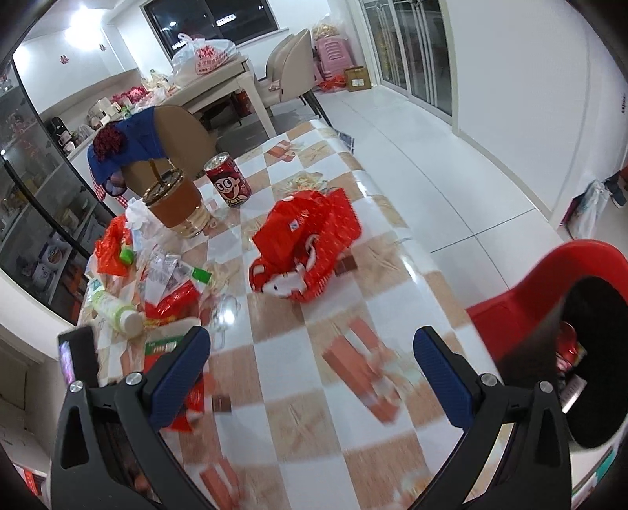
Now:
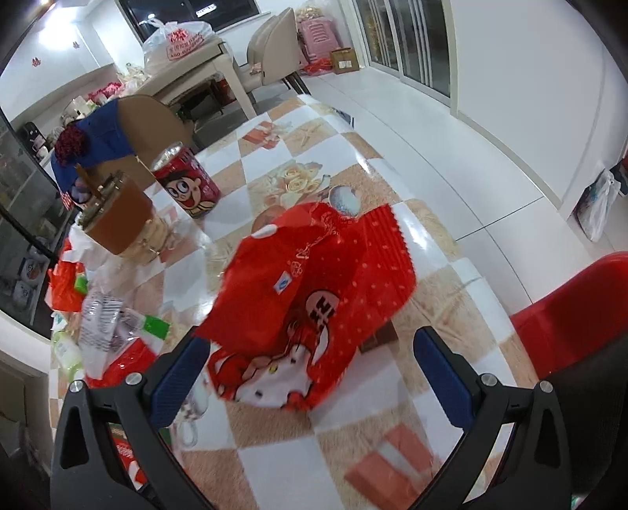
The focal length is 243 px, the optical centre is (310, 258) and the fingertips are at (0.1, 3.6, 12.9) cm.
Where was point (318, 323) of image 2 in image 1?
[310, 251]
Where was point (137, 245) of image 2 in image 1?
[186, 223]
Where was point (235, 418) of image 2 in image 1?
[255, 322]
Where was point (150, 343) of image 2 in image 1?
[196, 285]
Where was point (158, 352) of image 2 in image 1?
[202, 291]
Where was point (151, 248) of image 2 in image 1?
[196, 227]
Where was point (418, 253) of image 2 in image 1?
[374, 223]
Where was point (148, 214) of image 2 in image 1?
[199, 201]
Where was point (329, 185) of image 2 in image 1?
[325, 187]
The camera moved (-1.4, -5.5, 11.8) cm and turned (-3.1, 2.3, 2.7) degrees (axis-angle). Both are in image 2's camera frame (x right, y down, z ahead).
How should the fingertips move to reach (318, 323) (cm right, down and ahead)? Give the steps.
Same point in image 1: (310, 251)
Lens distortion: small
Corrected for the turn = (310, 251) rotated by (3.1, -2.3, -2.7) degrees = (300, 238)
Parallax in y = 238 - 323 = -85 px
Pixels from centre = 238 - 258 = -20 px
Depth = (focal length × move down - pixels from centre × move ahead) / parallax = (243 × (-5.5) - (-20) × 11.8) / (-85) = (-1336.5 - (-236)) / (-85) = -1100.5 / (-85) = 12.9 cm
Right of the camera ≈ 0.4 cm
Down from the camera ≈ 3.6 cm
From the fingertips = (right, down, depth) - fingertips = (0.4, 3.6, 12.9) - (0.1, 3.6, 12.9) = (0.3, 0.0, 0.0) cm
Would the fingertips close on that exact spot? yes
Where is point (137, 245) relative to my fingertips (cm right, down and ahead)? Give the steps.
Same point in image 1: (186, 223)
Lens distortion: too large to triangulate
Estimated depth ≈ 23.8 cm
Right of the camera ≈ -20.9 cm
Down from the camera ≈ -1.6 cm
From the fingertips = (right, down, depth) - fingertips = (-20.9, -1.6, 23.8) - (0.1, 3.6, 12.9) = (-21.0, -5.2, 10.9) cm
Would the fingertips close on that exact spot? no
